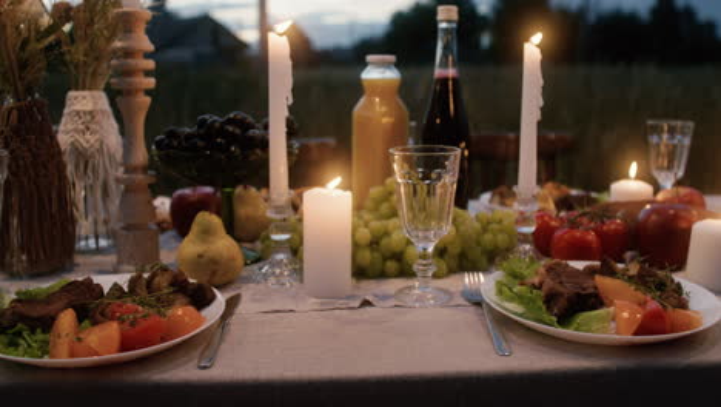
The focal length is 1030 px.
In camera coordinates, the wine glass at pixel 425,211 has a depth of 3.5 feet.
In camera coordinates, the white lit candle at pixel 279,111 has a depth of 3.7 feet.
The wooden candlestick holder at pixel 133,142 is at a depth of 4.0 feet.
